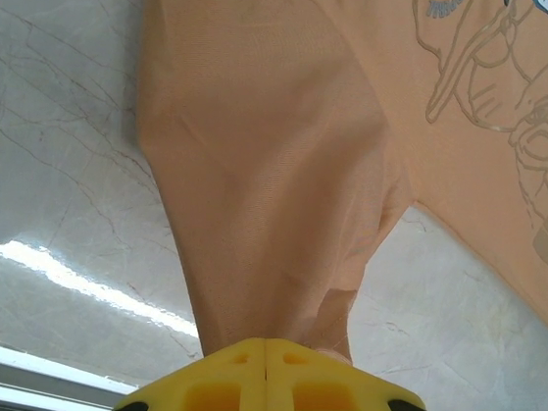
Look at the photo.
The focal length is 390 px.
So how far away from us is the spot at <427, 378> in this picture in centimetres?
30.3
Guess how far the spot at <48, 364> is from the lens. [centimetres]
14.7
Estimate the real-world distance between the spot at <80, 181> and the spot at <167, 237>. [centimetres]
4.0
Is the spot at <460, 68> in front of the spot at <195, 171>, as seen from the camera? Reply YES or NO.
NO
